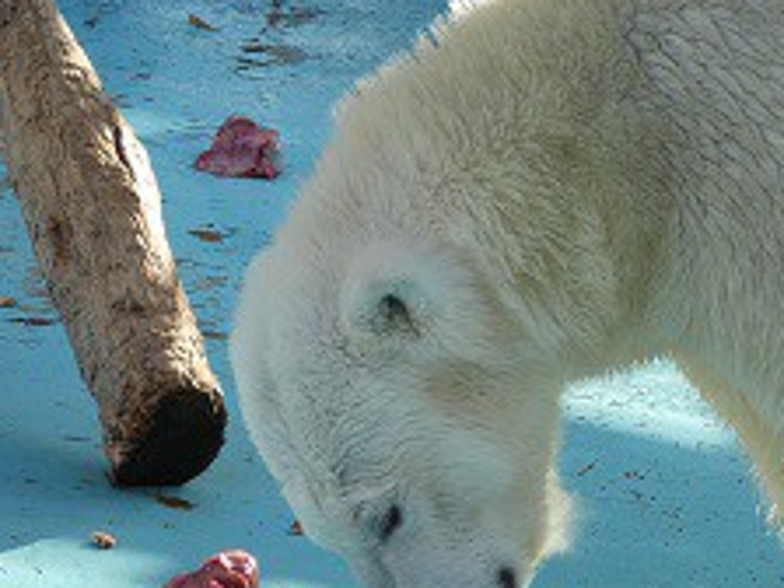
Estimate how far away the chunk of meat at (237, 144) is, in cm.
643.8
